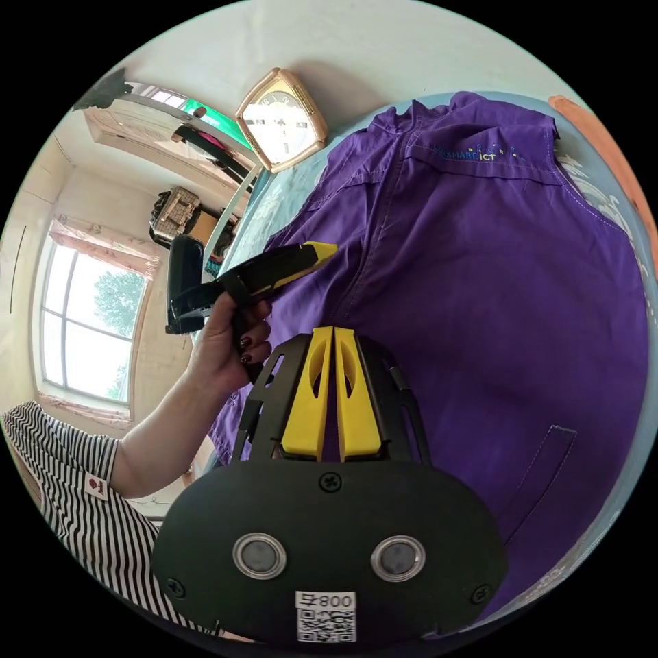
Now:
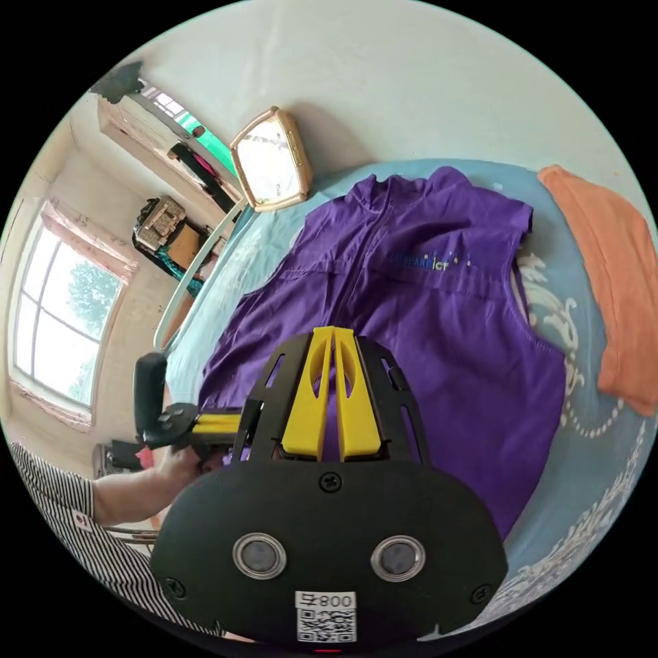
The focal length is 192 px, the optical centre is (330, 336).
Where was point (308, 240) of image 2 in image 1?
[335, 171]
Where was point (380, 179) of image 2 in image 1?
[399, 112]
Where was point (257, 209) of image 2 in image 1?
[273, 170]
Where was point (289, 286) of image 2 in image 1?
[322, 208]
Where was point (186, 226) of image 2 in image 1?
[203, 213]
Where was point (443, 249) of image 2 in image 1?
[486, 143]
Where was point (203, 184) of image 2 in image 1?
[213, 159]
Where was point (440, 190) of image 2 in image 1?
[464, 105]
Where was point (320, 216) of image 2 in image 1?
[344, 149]
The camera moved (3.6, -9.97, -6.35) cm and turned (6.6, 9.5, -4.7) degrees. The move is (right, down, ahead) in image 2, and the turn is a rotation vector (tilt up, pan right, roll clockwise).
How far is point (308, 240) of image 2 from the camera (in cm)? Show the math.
Match in image 1: (335, 171)
Lens distortion: too large to triangulate
Estimated depth: about 47.1 cm
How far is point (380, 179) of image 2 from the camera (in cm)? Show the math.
Match in image 1: (399, 112)
Lens distortion: too large to triangulate
Estimated depth: about 45.4 cm
